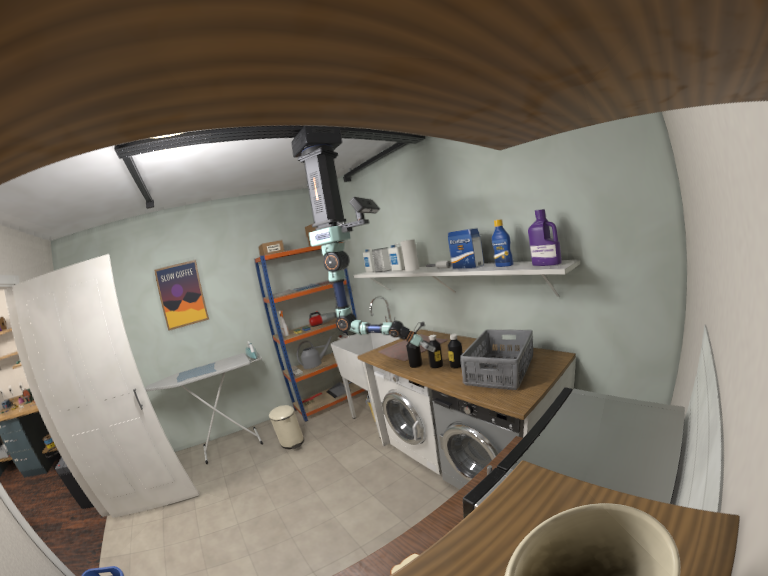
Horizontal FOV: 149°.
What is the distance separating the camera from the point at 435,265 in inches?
79.49

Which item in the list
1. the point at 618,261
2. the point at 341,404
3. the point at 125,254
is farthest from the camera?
the point at 341,404

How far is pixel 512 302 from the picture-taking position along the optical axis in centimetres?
174.4

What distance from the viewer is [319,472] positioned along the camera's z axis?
2.046 m

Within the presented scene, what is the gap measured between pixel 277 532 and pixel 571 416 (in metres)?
1.953

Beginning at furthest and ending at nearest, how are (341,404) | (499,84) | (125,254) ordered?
1. (341,404)
2. (125,254)
3. (499,84)

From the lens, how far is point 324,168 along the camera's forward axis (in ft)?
4.856

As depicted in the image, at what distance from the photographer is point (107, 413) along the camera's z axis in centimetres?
133.4

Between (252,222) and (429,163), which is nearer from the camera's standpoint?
(429,163)

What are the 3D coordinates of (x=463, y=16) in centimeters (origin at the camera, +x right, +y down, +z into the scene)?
(2.1, -7.0, 5.1)

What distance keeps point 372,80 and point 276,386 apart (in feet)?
11.213

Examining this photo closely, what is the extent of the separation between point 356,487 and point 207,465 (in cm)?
154.6

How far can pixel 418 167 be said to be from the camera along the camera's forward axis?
2.110 meters

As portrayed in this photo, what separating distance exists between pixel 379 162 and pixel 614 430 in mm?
2520

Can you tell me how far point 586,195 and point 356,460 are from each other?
8.149 feet

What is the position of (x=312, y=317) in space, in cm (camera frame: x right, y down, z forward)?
(-77.1, 31.8, 310.1)

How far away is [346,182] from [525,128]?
119.54 inches

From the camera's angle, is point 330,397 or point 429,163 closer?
point 429,163

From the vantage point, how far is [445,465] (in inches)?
66.74

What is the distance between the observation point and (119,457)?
133.5cm

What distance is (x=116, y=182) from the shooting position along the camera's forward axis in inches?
51.53

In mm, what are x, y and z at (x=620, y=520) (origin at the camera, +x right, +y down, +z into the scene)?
(114, 112, 76)

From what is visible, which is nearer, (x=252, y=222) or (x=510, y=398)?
(x=510, y=398)
